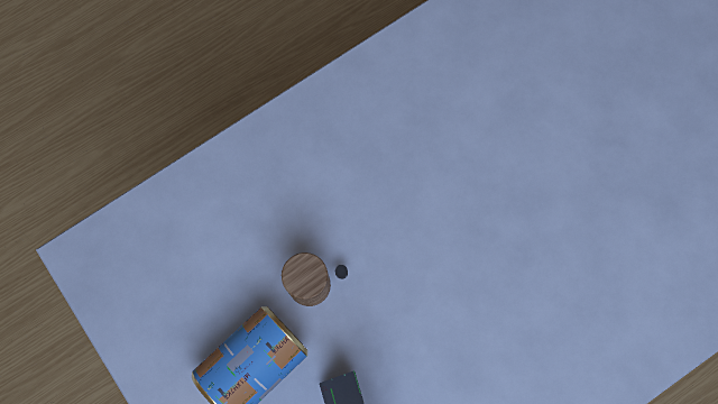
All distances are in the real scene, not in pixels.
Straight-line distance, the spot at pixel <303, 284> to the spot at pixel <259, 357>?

Around 0.09 m

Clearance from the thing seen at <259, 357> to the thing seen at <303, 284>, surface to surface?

Around 0.03 m

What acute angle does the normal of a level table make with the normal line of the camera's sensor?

Around 12°

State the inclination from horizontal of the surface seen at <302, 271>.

Around 0°

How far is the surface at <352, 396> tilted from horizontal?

Around 70°

